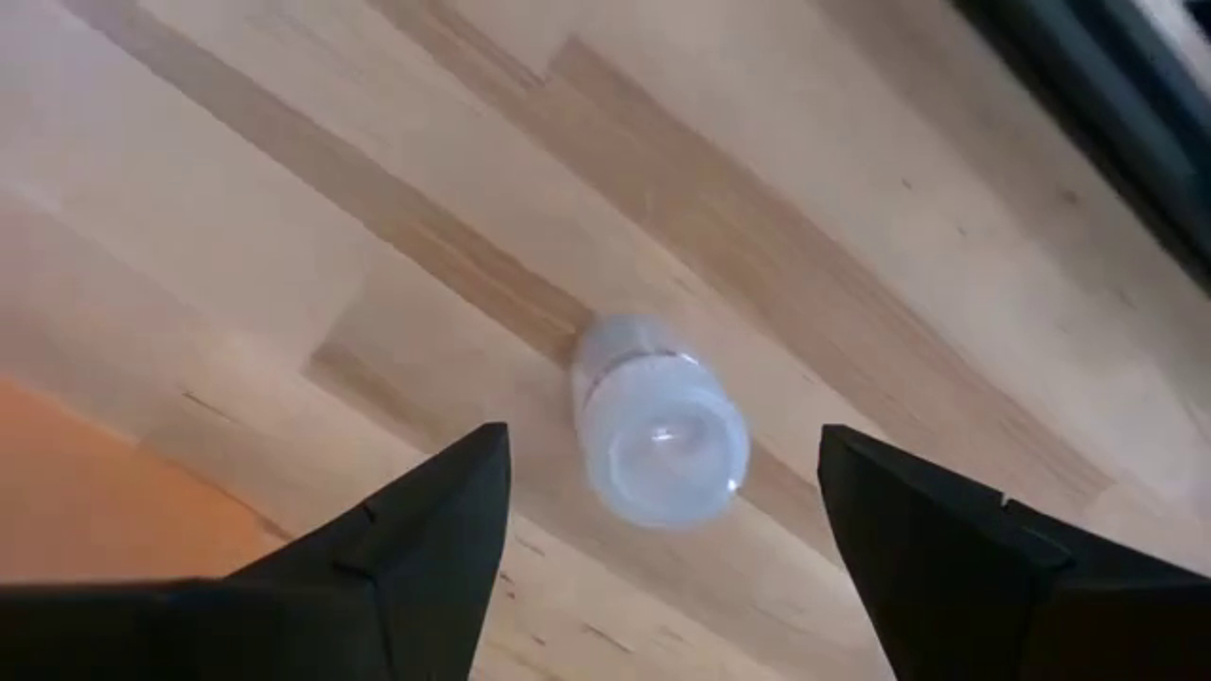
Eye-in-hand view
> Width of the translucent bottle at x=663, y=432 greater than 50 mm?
no
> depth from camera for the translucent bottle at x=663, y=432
119 mm
